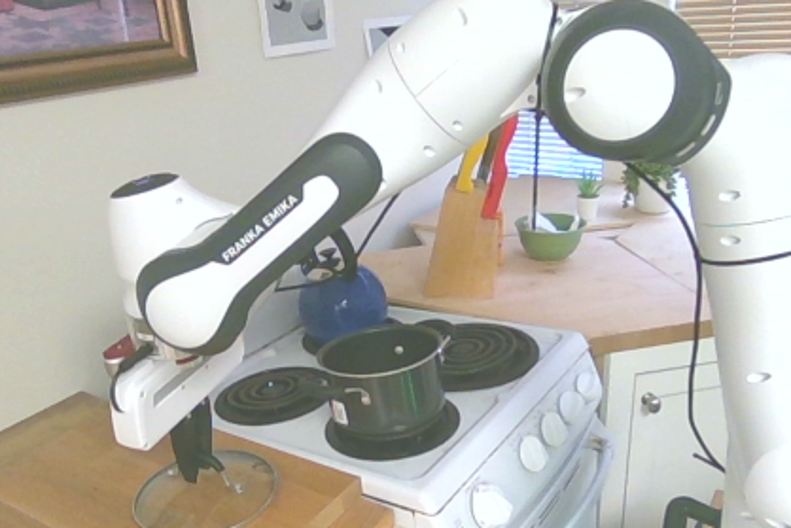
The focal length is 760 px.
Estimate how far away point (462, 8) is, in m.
0.566
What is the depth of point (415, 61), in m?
0.582
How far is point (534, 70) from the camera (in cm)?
57.8
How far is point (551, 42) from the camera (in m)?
0.568
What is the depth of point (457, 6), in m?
0.569
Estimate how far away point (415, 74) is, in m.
0.582
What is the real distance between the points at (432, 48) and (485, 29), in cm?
4.2
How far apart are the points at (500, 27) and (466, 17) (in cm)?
2.7
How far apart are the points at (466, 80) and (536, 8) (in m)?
0.070
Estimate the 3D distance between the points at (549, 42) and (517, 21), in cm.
3.1
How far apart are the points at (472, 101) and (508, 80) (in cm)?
3.0
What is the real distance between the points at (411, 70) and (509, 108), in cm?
8.4
